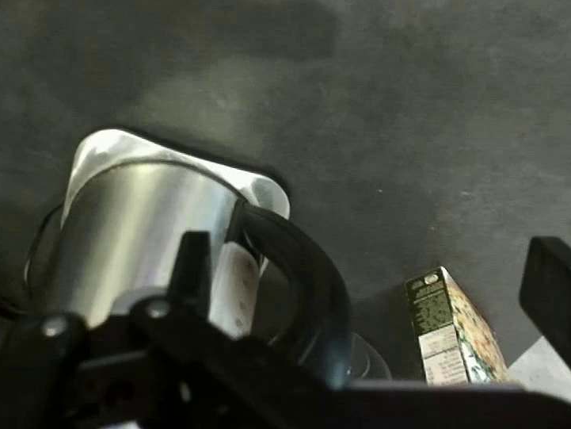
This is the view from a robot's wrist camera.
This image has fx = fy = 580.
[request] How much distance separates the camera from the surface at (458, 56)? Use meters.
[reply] around 0.375 meters
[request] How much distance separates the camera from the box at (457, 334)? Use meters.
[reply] around 0.435 meters
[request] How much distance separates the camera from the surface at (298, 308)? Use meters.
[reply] around 0.301 meters
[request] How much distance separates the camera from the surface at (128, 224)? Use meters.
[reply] around 0.380 meters
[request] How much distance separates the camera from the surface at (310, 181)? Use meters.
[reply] around 0.442 meters
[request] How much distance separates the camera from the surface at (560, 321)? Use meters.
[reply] around 0.145 meters
